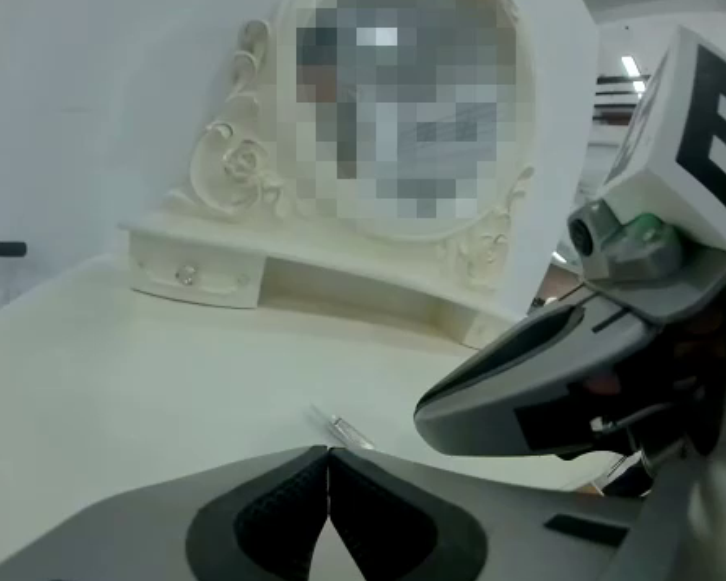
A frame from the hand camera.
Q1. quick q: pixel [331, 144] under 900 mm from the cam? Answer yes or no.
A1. yes

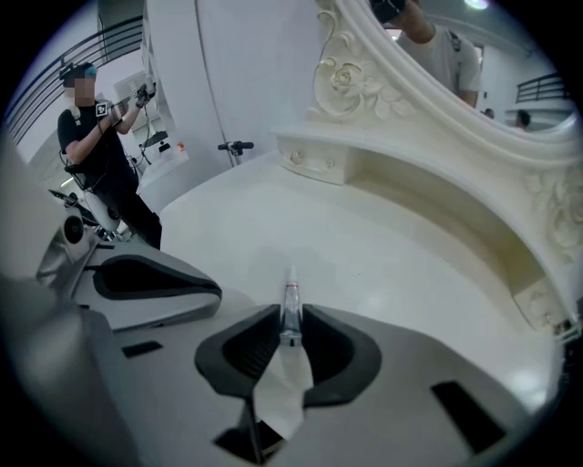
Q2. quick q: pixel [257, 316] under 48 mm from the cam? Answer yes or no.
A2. no

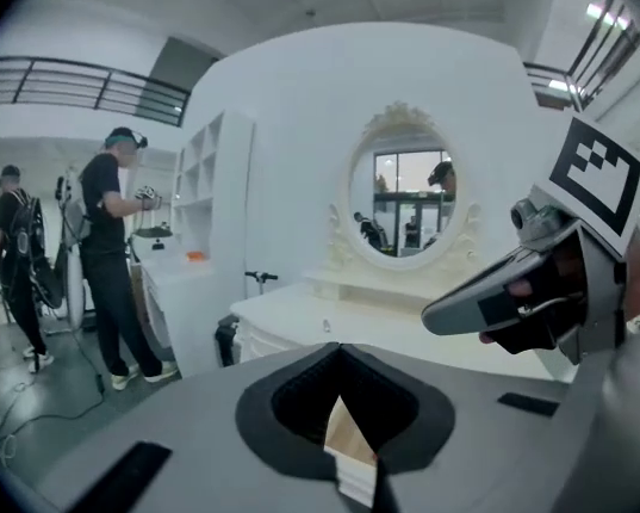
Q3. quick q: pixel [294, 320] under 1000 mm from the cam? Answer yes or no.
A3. yes

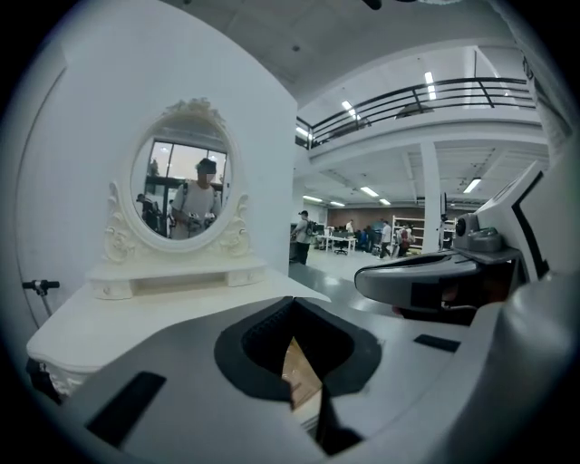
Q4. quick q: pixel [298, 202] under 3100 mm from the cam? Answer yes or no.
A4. no

